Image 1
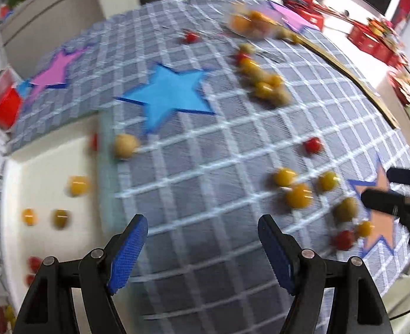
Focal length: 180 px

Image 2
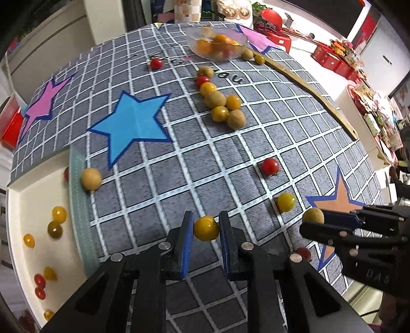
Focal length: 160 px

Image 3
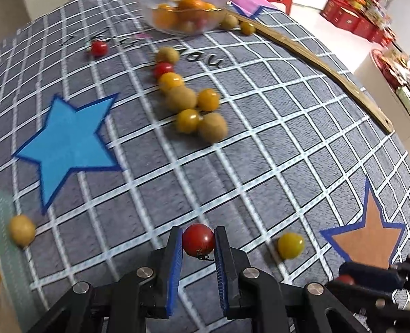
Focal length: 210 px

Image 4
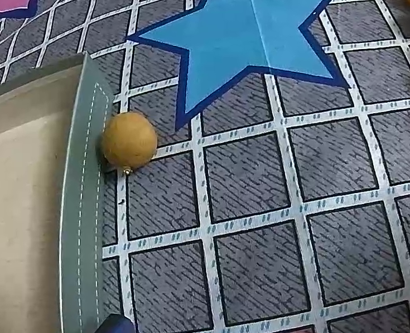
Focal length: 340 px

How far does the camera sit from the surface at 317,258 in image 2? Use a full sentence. Measured from the camera, the surface at 317,258 in image 2 is 146mm away.
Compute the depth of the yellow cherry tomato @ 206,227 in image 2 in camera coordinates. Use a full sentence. Measured from the camera, the yellow cherry tomato @ 206,227 in image 2 is 112mm away.
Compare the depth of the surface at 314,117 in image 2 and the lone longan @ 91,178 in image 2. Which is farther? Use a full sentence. Looking at the surface at 314,117 in image 2 and the lone longan @ 91,178 in image 2, the one further back is the surface at 314,117 in image 2.
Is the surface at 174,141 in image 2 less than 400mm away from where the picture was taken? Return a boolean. True
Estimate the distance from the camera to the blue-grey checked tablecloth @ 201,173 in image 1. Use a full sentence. Looking through the camera, the blue-grey checked tablecloth @ 201,173 in image 1 is about 179mm away.
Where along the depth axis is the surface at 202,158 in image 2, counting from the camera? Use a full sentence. Along the camera's viewing axis, the surface at 202,158 in image 2 is 177mm out.
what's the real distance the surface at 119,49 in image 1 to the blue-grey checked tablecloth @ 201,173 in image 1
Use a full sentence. The real-world distance between the surface at 119,49 in image 1 and the blue-grey checked tablecloth @ 201,173 in image 1 is approximately 296mm.
